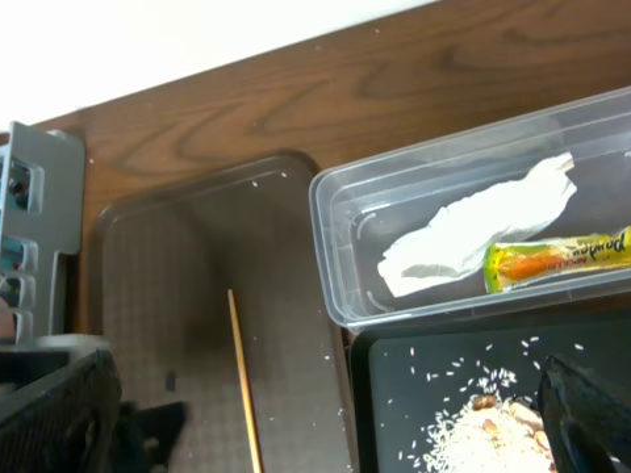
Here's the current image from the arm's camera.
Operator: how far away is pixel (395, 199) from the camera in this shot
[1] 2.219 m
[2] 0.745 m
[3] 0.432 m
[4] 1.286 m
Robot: 3
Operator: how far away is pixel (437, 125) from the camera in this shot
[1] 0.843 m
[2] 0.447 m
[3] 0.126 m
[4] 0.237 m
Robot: 2
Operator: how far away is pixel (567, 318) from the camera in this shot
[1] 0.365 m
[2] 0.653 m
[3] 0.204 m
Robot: 1
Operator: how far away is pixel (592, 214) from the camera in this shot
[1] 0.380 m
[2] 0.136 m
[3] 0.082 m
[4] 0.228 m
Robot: 1
